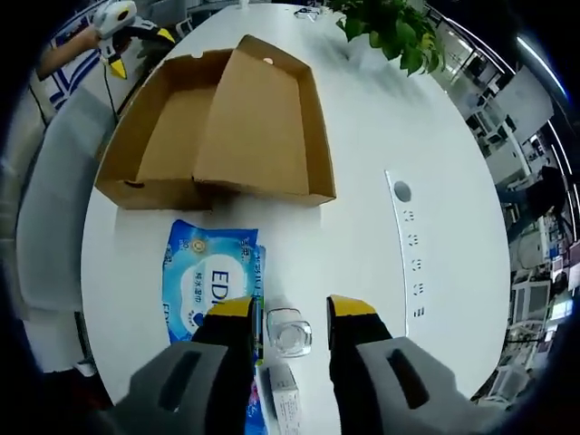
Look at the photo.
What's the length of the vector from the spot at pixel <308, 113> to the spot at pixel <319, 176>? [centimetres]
12.3 centimetres
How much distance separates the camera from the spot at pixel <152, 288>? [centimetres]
19.7 centimetres
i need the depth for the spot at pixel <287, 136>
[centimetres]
26.5 centimetres
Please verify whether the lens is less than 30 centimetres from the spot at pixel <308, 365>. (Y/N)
Y
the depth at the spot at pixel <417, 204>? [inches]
11.6 inches
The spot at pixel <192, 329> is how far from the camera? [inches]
6.4 inches
